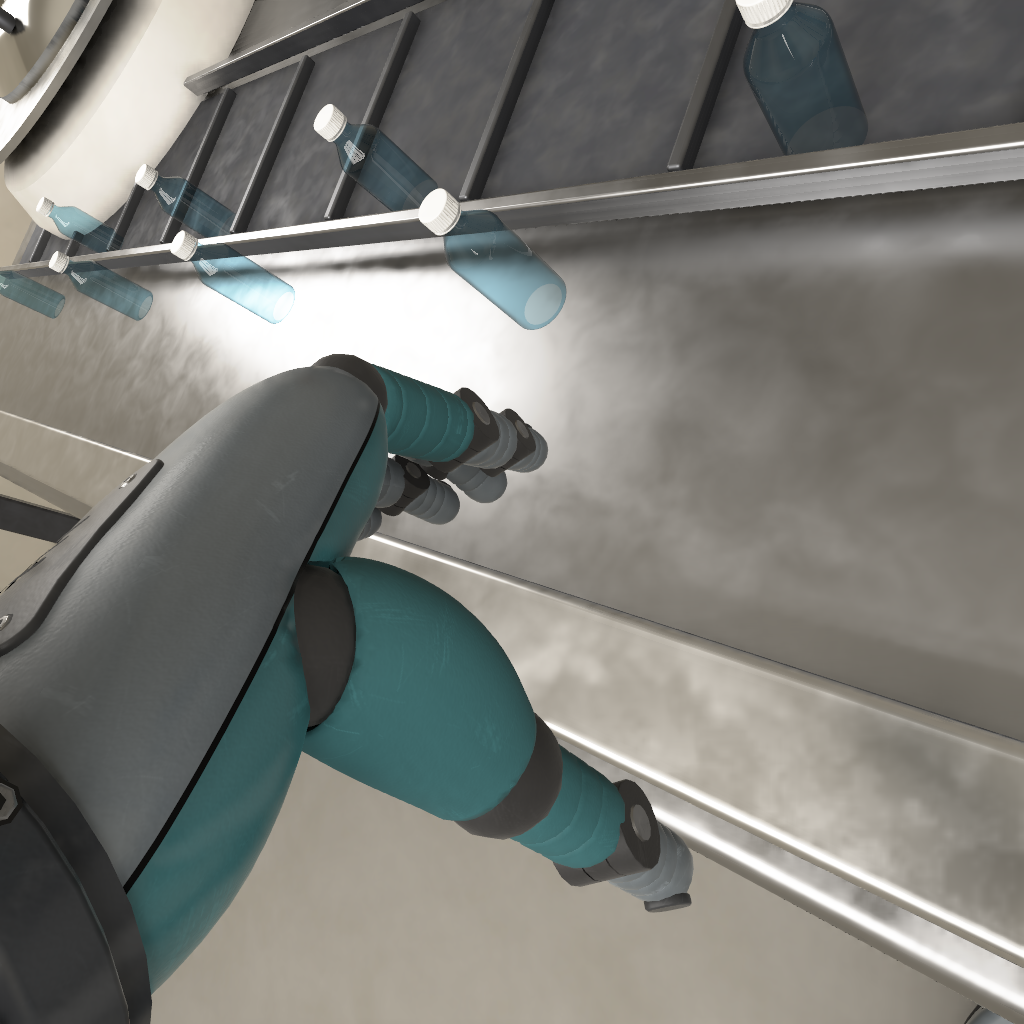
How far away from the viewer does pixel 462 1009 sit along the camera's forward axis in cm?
147.9

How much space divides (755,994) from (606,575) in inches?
38.58

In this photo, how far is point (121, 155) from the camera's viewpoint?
4.925ft

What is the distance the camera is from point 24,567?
334.3cm

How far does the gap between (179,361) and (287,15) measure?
711mm

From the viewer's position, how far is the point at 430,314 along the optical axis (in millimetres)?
831

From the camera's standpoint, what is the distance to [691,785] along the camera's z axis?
40.7 centimetres

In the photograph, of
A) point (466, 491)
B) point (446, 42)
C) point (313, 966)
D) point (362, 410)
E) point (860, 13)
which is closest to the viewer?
point (362, 410)

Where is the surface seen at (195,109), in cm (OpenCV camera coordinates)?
(-63.6, -80.9, 148.7)

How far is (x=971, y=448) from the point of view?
456mm

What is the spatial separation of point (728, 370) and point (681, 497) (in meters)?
0.107

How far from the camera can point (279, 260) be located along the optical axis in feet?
3.593

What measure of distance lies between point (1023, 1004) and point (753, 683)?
0.647 feet

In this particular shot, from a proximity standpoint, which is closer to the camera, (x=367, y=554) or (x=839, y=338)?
(x=839, y=338)

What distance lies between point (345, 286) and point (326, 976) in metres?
1.575

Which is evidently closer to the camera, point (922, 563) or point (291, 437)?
point (291, 437)

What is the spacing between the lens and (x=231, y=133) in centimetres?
133.1

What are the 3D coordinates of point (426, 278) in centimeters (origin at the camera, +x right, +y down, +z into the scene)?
(-9.9, -27.0, 85.7)

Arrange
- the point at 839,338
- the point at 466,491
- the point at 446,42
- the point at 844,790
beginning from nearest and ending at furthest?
the point at 466,491, the point at 844,790, the point at 839,338, the point at 446,42

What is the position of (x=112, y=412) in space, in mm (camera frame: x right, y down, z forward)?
(-706, -176, 1308)

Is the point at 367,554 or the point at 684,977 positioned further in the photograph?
the point at 684,977

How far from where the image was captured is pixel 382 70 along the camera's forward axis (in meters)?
1.051

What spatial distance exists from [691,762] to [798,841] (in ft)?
0.216
